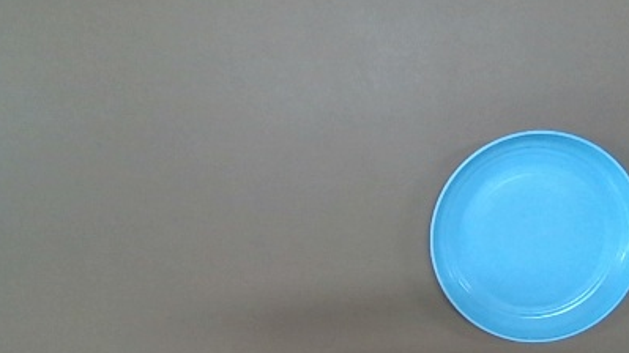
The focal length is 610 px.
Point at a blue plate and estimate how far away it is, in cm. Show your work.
Location: (536, 227)
Edge pixels: (538, 131), (538, 341)
Span in pixels = 341 − 131 = 210 px
Actual span ≈ 19.6 cm
Depth = focal length × actual span / span in pixels = 610 × 19.6 / 210 = 56.9 cm
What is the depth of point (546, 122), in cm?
56.7
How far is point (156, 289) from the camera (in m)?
0.597
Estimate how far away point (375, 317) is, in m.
0.596
